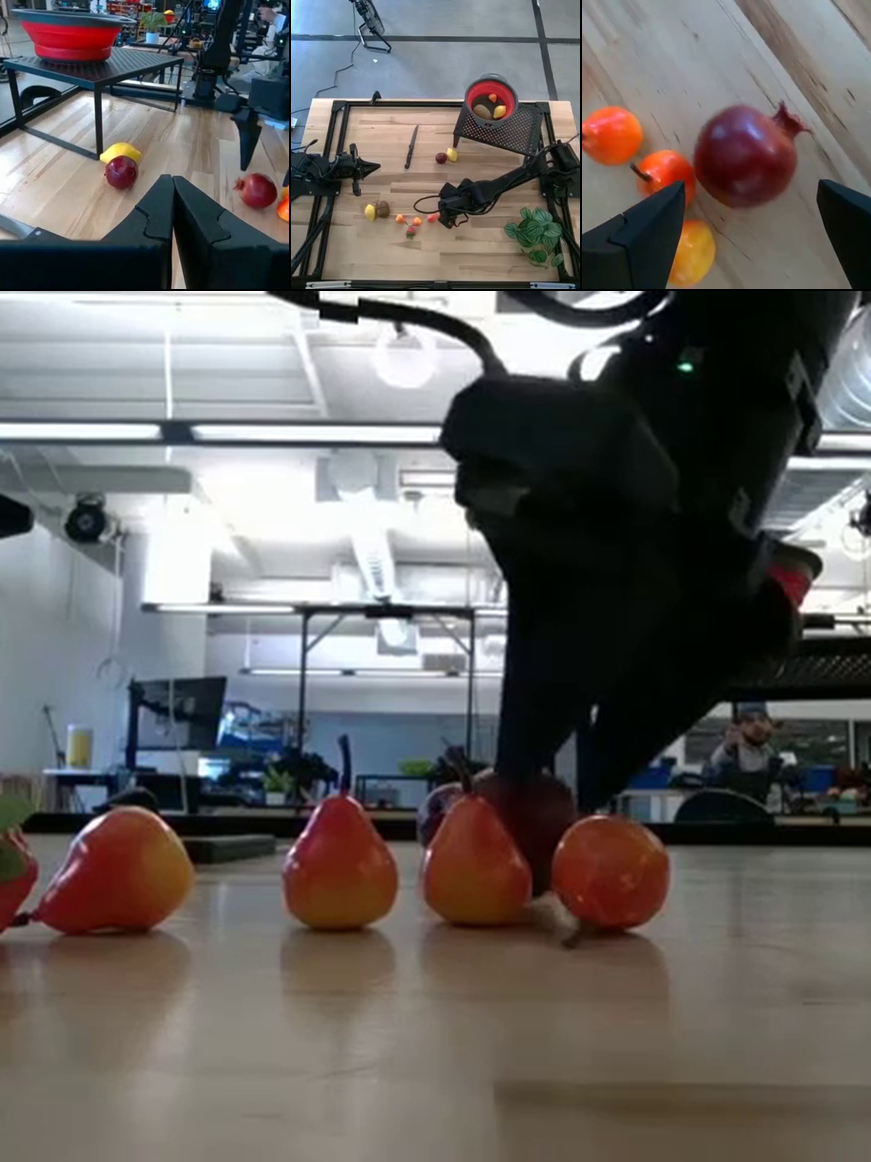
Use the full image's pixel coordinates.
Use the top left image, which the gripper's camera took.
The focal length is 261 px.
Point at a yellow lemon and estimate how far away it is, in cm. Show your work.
Position in the image: (120, 151)
Opposite edges: (103, 153), (140, 152)
Span in the image = sqrt((140 - 103)**2 + (153 - 152)**2) = 37 px
True span ~ 6.0 cm
Distance = focal length * true span / span in the image = 261 * 6.0 / 37 = 42.3 cm
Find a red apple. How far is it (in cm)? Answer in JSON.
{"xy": [122, 172], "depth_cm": 36.5}
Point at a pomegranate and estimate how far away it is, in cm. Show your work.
Position in the image: (259, 191)
Opposite edges: (247, 175), (267, 206)
Span in the image = sqrt((267 - 247)**2 + (206 - 175)**2) = 37 px
True span ~ 5.0 cm
Distance = focal length * true span / span in the image = 261 * 5.0 / 37 = 35.3 cm
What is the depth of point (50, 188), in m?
0.373
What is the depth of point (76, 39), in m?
0.425
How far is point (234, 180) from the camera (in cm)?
42.4
